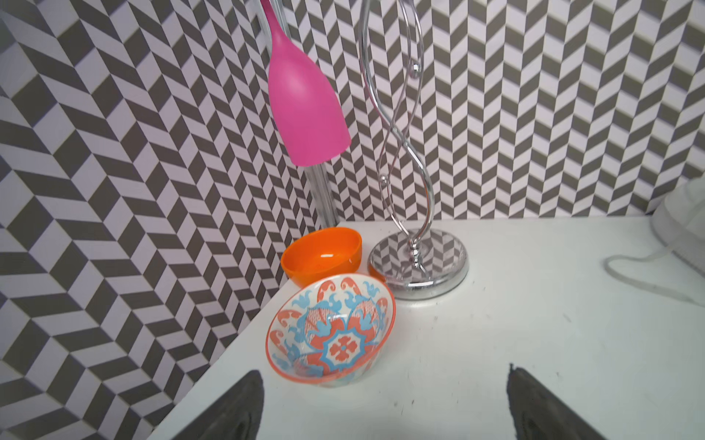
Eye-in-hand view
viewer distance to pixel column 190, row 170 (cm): 33
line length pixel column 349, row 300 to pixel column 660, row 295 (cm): 33
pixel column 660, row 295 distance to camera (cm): 25
